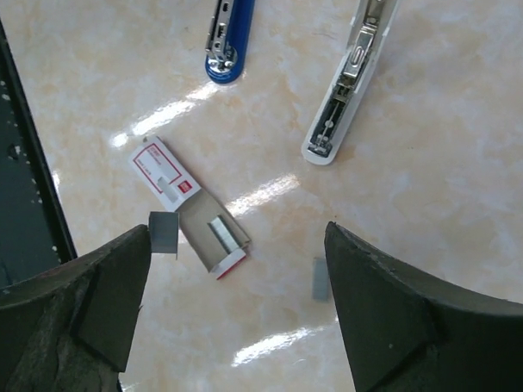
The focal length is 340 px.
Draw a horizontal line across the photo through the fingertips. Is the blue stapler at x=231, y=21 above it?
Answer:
yes
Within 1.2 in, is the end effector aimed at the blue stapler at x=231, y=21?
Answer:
yes
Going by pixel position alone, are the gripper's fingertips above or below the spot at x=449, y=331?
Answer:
above
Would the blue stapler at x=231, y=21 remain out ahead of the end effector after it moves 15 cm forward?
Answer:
yes
